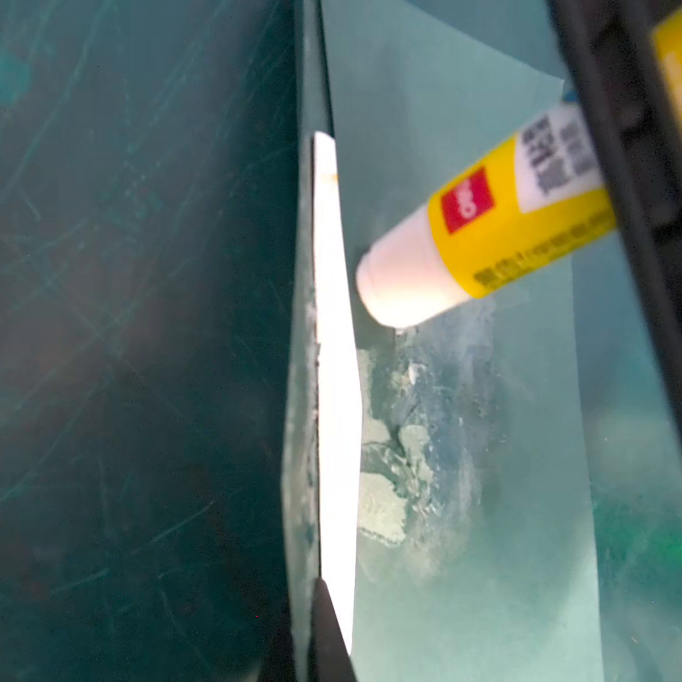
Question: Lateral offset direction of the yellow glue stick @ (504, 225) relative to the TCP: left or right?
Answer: Right

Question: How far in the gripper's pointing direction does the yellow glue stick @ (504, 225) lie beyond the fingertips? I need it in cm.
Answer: Roughly 1.2 cm

